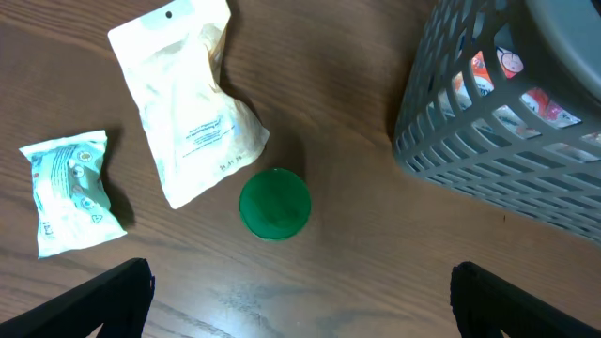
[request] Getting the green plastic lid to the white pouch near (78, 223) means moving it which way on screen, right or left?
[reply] left
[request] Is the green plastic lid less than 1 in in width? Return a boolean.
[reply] false
